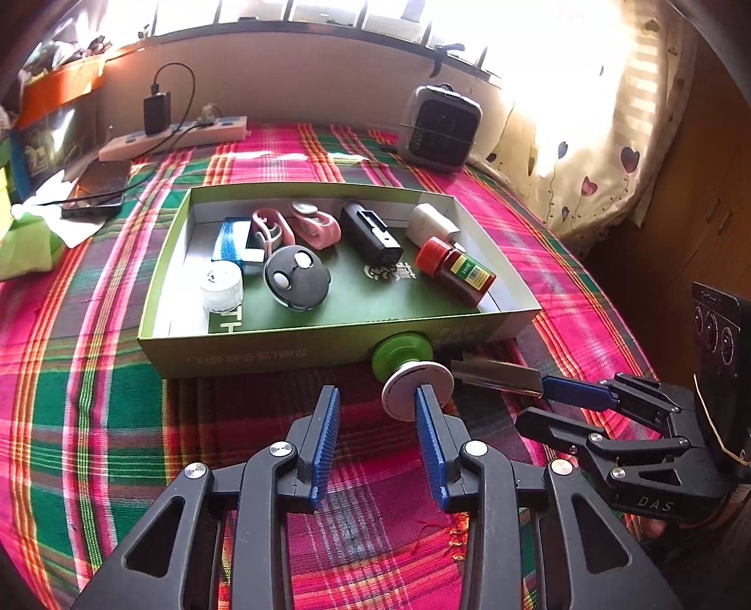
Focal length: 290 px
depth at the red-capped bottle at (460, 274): 19.5 cm
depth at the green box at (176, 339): 10.1 cm
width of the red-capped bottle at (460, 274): 2.9 cm
